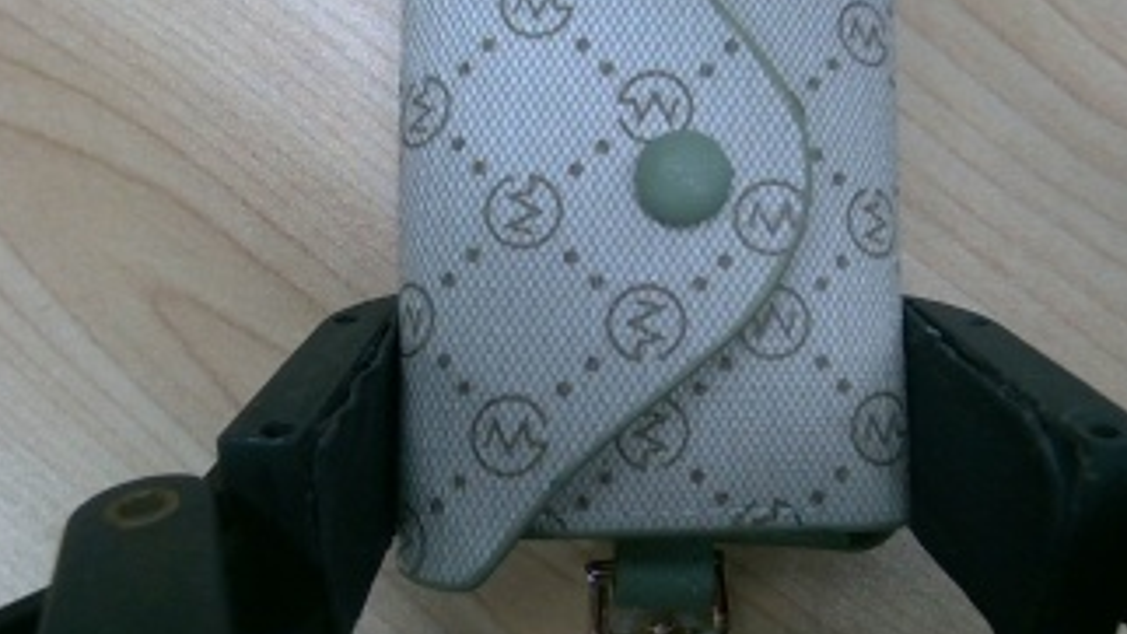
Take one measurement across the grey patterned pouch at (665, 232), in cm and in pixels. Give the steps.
Real span ≈ 5.3 cm
Edges: (404, 232), (894, 232)
Span in the image = 894 − 404 = 490 px
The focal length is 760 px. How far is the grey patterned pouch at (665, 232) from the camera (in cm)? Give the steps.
Distance = focal length × real span / span in the image = 760 × 5.3 / 490 = 8.2 cm
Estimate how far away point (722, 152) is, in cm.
7.9
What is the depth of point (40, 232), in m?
0.107
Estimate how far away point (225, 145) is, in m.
0.109
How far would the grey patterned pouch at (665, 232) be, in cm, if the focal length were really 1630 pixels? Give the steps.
Distance = focal length × real span / span in the image = 1630 × 5.3 / 490 = 17.6 cm
